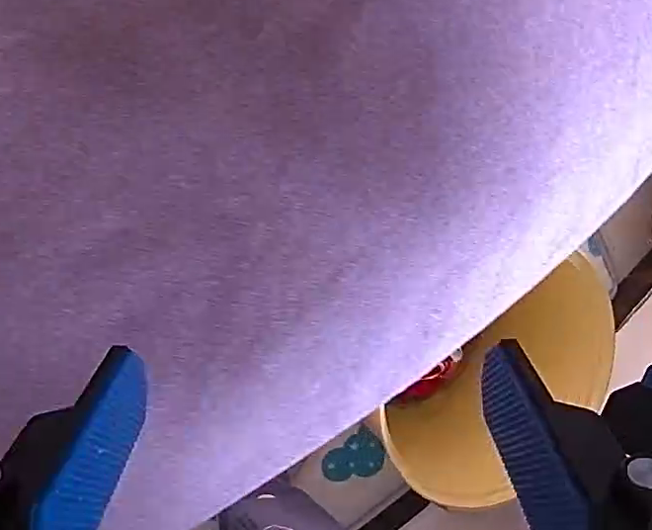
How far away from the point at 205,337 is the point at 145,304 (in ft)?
0.07

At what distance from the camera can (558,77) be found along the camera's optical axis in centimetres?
21.2

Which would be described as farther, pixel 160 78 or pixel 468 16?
pixel 468 16

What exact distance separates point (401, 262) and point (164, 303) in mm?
77

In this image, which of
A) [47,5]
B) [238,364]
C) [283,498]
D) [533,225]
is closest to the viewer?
[47,5]

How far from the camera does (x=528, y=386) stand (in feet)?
0.33

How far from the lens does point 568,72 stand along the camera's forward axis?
214 millimetres

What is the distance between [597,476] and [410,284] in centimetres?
12.6

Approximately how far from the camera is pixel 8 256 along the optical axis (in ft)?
0.53

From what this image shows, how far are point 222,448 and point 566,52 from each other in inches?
7.50

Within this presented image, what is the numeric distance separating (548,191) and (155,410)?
16.0 cm

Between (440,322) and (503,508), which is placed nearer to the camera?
(440,322)

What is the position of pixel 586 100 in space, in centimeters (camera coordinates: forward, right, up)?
(22.0, 10.5, 6.3)

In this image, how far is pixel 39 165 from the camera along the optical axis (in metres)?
0.16

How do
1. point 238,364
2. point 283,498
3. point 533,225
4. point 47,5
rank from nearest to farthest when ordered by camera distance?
point 47,5, point 238,364, point 533,225, point 283,498

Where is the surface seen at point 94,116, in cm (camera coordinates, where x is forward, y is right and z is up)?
(16.4, -6.7, 4.2)

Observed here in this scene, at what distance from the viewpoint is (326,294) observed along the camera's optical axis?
0.19 meters

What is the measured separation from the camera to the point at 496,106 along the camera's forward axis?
0.660 feet

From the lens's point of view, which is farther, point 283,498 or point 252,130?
point 283,498

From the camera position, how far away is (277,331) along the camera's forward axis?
18.9cm

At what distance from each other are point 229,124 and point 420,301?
0.283ft

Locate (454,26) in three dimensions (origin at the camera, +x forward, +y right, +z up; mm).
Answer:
(193, 45, 81)

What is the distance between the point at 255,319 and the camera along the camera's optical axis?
0.19m
